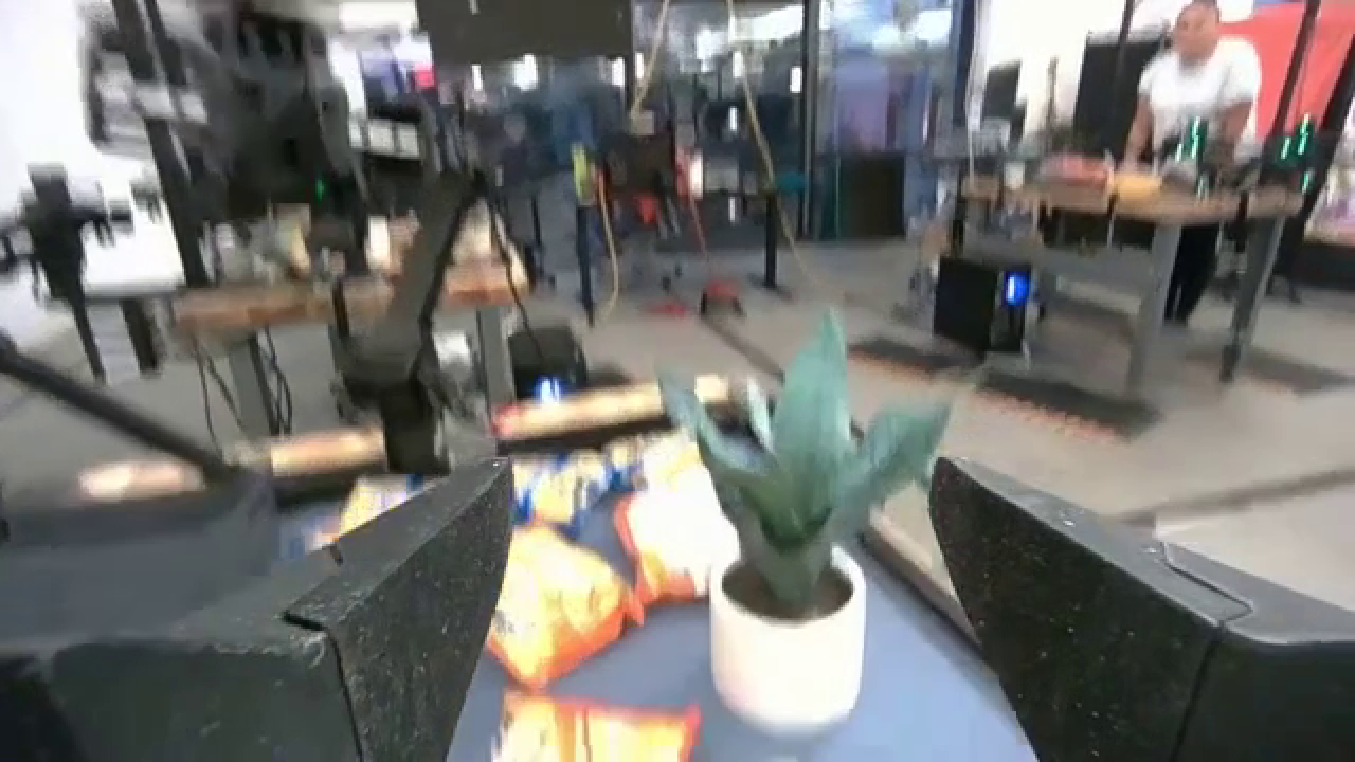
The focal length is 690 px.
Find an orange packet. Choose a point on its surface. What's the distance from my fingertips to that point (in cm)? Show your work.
Where the fingertips would meet: at (740, 492), depth ≈ 10.9 cm
Orange packet: at (557, 731), depth ≈ 37.1 cm
Forward = object depth − fingertip depth = 37.1 − 10.9 = 26.2 cm
Right of the fingertips ≈ -7.3 cm
Down from the fingertips ≈ 17.5 cm
Total distance = √(forward² + right² + down²) = √(26.2² + (-7.3)² + 17.5²) = 32.3 cm
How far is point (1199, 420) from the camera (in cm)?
263.2
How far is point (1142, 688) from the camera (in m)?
0.067
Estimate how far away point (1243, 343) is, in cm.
289.0
